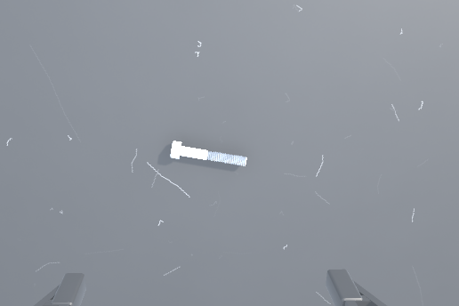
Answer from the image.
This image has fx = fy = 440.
**Question:** By how much, and which way, is the spot at (x=237, y=200) off to the side of the gripper in cm? Leave out the unit. Use signs: + is left.
**Answer:** -1.9

**Question:** How far off is the bolt from whoever took this picture in cm? Leave out the unit.
**Answer:** 21.6

**Question:** What left-right shift would put the TCP in line with the spot at (x=66, y=169) in cm? Leave out the unit. Use signs: + is left.
**Answer:** 7.0

**Question:** Horizontal alignment with the spot at (x=302, y=105) requires moving which way, left or right?
**Answer:** right

**Question:** Compute the up-down displacement of the bolt from the gripper's pointing axis in the gripper's own frame. Use cm. Leave out the unit. Positive means down.
**Answer:** -1.9

**Question:** Would a 13 centimetres advance of the TCP along its approach vector fall short of the spot at (x=237, y=200)? (yes/no)
**Answer:** No

